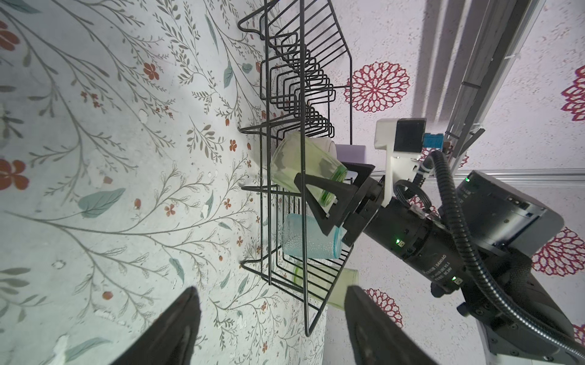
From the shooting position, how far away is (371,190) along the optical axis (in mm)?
236

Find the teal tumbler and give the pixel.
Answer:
(308, 236)

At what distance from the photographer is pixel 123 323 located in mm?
176

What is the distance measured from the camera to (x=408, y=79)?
54.6cm

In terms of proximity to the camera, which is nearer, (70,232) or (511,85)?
(70,232)

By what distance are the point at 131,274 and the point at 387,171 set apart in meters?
0.272

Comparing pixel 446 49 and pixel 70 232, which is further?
pixel 446 49

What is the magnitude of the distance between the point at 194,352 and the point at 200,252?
0.360 feet

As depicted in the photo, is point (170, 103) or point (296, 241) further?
point (296, 241)

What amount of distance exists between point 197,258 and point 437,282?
26.9 centimetres

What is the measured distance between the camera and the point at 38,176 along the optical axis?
13.3 cm

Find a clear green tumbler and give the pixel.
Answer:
[292, 159]

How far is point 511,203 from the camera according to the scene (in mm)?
174

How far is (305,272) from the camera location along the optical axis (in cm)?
23.6

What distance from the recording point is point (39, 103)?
133mm

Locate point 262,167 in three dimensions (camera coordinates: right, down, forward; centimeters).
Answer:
(-2.3, -2.1, 35.5)

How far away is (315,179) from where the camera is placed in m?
0.256

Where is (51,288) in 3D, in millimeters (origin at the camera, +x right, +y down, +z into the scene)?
(-151, 68, 138)

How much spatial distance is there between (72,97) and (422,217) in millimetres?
341
